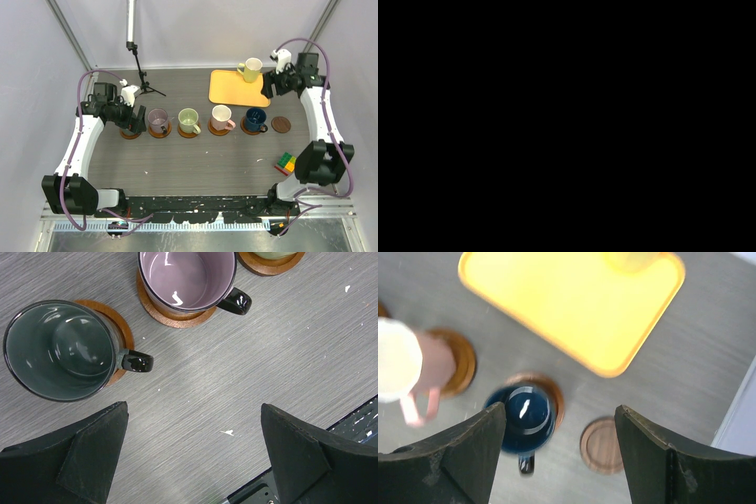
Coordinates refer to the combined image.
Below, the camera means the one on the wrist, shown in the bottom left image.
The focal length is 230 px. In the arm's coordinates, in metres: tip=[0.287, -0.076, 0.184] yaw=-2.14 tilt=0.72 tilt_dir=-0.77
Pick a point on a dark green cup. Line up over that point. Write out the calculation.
Dark green cup: at (61, 349)
Spot straight below the gripper: (173, 371)
Error right in the picture ≈ -0.134 m
Error up in the picture ≈ 0.031 m
Picture right, in the arm's axes = (cos(yaw), sin(yaw)) = (cos(-2.14), sin(-2.14)) = (-0.539, -0.842)
Picture up, in the arm's axes = (-sin(yaw), cos(yaw)) = (0.842, -0.539)
Move = error right × picture right + error up × picture up = -0.134 × (-0.539, -0.842) + 0.031 × (0.842, -0.539) = (0.098, 0.096) m
Goal = tip + move = (0.287, -0.076) + (0.098, 0.096) = (0.385, 0.020) m
Distance to move = √(0.098² + 0.096²) = 0.137 m
Lined up before moving (within 0.02 m)? 0.137 ≥ 0.02, so no
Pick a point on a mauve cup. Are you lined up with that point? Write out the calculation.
Mauve cup: at (187, 275)
Spot straight below the gripper: (173, 371)
Error right in the picture ≈ 0.018 m
Error up in the picture ≈ 0.122 m
Picture right, in the arm's axes = (cos(yaw), sin(yaw)) = (cos(-2.14), sin(-2.14)) = (-0.539, -0.842)
Picture up, in the arm's axes = (-sin(yaw), cos(yaw)) = (0.842, -0.539)
Move = error right × picture right + error up × picture up = 0.018 × (-0.539, -0.842) + 0.122 × (0.842, -0.539) = (0.093, -0.081) m
Goal = tip + move = (0.287, -0.076) + (0.093, -0.081) = (0.380, -0.157) m
Distance to move = √(0.093² + (-0.081)²) = 0.123 m
Lined up (within 0.02 m)? 0.123 ≥ 0.02, so no
